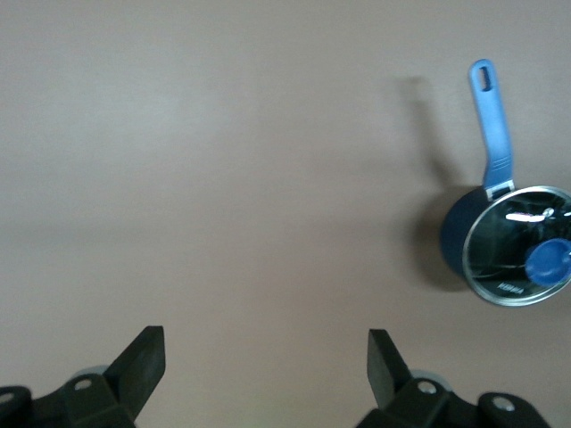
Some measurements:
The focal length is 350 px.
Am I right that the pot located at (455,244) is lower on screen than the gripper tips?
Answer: No.
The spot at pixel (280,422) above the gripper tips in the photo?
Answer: No.
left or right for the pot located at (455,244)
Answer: For alignment with the pot located at (455,244), the direction of travel is right.
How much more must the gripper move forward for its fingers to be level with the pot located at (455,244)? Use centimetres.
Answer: The along-axis distance from the fingertips to the pot located at (455,244) works out to 33.0 cm.
